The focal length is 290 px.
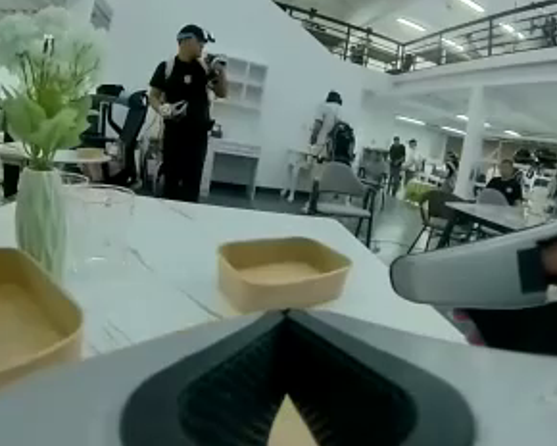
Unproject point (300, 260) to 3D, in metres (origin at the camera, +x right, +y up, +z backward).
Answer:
(0.034, -0.058, -0.445)

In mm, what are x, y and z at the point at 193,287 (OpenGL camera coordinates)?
(-102, -79, -344)

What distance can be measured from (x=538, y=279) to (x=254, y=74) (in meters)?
4.198

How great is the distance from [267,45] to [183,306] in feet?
13.880

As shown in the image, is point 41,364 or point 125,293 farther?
point 125,293

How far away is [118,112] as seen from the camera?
244.7 centimetres

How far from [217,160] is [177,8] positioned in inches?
86.76

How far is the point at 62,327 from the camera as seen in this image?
0.693 ft

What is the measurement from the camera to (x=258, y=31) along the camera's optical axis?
353.9 cm

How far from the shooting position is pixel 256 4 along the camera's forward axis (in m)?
3.417

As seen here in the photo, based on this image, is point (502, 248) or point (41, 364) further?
point (41, 364)

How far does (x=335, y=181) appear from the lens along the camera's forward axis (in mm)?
2393

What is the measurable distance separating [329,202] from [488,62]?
3.624 metres

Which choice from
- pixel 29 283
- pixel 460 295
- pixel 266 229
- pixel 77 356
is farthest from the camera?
pixel 266 229

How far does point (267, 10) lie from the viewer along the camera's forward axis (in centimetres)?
349.3

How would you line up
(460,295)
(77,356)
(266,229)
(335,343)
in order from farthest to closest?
(266,229) > (77,356) > (460,295) > (335,343)

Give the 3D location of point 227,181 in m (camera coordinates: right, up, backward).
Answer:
(-0.714, 0.570, -3.994)

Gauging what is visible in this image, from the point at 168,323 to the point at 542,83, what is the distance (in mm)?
4838

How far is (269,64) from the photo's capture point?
3.720 m

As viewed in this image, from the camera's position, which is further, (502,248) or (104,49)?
(104,49)

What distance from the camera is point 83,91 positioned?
260 millimetres

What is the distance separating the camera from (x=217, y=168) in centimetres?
390.4

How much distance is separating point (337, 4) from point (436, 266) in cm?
614.6
